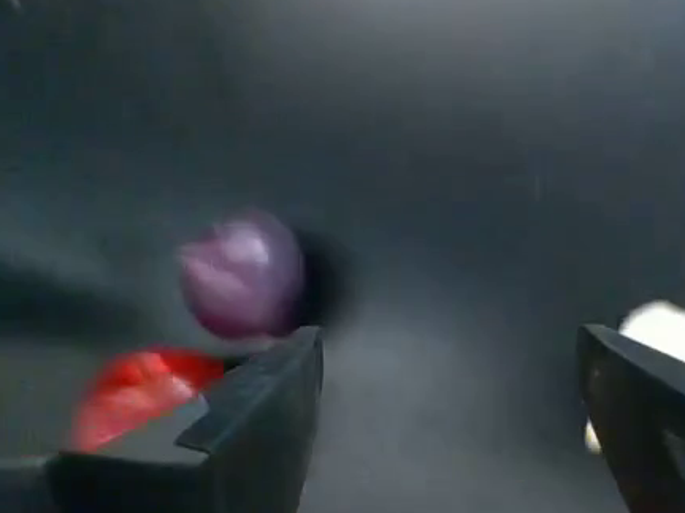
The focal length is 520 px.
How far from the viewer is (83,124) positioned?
0.401 m

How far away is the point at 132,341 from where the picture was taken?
0.343 metres

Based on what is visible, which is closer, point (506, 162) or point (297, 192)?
point (506, 162)

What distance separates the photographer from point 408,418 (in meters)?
0.258

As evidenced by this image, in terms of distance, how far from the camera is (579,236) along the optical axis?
0.237 m

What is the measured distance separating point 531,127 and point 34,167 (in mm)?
364

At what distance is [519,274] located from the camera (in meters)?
0.247

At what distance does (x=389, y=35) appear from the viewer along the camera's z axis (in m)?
0.303

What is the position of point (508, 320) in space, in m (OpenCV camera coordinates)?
(0.082, 0.032, 0.245)

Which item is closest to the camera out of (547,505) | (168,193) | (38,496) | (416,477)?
(38,496)

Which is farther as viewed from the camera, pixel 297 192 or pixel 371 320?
pixel 297 192

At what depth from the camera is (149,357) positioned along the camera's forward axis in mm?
257

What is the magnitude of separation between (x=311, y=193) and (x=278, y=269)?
69 mm

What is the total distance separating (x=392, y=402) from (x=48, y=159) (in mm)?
320

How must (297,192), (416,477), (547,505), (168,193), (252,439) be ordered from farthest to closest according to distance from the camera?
(168,193) → (297,192) → (416,477) → (547,505) → (252,439)

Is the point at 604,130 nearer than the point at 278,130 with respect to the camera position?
Yes

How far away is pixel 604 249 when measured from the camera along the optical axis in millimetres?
231

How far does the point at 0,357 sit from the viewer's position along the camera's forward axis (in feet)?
1.282

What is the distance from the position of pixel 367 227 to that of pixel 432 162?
0.166 feet

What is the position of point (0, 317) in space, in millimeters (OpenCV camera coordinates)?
(-243, 44, 399)

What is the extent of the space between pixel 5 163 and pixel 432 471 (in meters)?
0.395

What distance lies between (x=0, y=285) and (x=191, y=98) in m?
0.199

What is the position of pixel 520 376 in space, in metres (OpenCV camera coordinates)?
(0.086, 0.058, 0.238)
